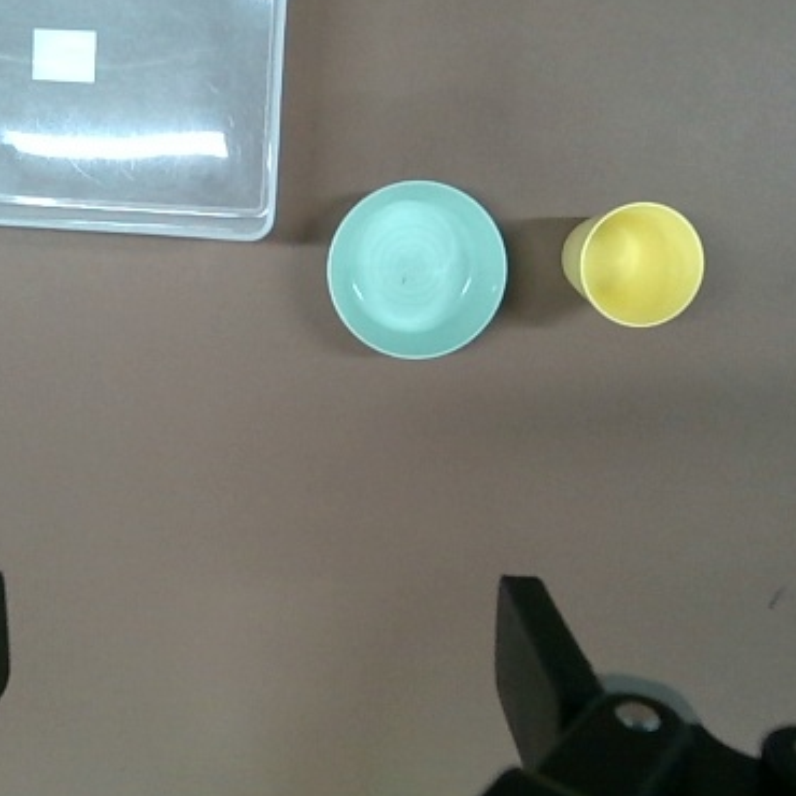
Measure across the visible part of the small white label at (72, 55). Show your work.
Actual size ≈ 4.5 cm
Edges: (33, 55), (95, 55)
Size in the image = 95 - 33 = 62 px
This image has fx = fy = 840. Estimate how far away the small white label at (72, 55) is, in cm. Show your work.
Depth = focal length × actual size / size in the image = 840 × 4.5 / 62 = 61.0 cm
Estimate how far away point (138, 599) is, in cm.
64.5
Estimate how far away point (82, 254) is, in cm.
61.0
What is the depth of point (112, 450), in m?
0.630
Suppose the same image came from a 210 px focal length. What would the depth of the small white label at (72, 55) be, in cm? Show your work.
Depth = focal length × actual size / size in the image = 210 × 4.5 / 62 = 15.2 cm
